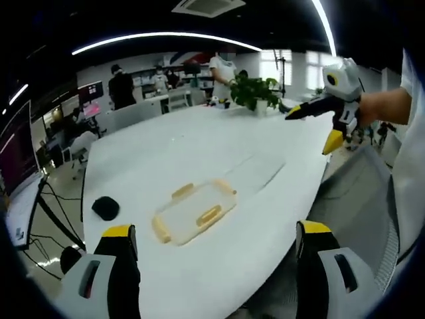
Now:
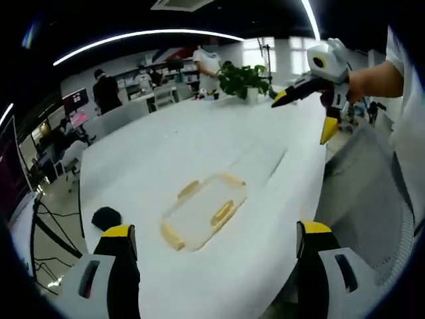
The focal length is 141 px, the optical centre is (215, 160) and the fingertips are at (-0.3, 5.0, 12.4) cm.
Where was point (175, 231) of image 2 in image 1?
[164, 226]
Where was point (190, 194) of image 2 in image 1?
[184, 196]
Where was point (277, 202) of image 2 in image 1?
[265, 212]
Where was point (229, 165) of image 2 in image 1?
[226, 172]
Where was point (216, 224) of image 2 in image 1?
[201, 225]
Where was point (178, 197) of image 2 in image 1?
[172, 196]
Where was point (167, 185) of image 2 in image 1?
[165, 184]
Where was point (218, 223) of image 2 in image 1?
[204, 224]
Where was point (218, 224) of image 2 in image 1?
[203, 226]
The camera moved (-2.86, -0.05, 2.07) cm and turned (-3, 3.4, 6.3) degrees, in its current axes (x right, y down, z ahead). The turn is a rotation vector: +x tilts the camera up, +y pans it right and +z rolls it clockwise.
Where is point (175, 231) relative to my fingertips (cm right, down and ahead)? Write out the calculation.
In image 1: (164, 226)
Lens distortion: too large to triangulate
Estimated depth ≈ 24.1 cm
Right of the camera ≈ -7.9 cm
Down from the camera ≈ 13.9 cm
From the fingertips = (right, down, depth) − fingertips = (-7.9, 13.9, 24.1) − (-0.3, 5.0, 12.4) = (-7.6, 8.9, 11.7) cm
If I closed now, would that point be between the fingertips? no
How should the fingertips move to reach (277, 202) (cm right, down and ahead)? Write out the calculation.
In image 1: (265, 212)
Lens distortion: too large to triangulate
Estimated depth ≈ 26.9 cm
Right of the camera ≈ 13.1 cm
Down from the camera ≈ 8.9 cm
From the fingertips = (right, down, depth) − fingertips = (13.1, 8.9, 26.9) − (-0.3, 5.0, 12.4) = (13.4, 3.9, 14.5) cm
If I closed now, would that point be between the fingertips? no
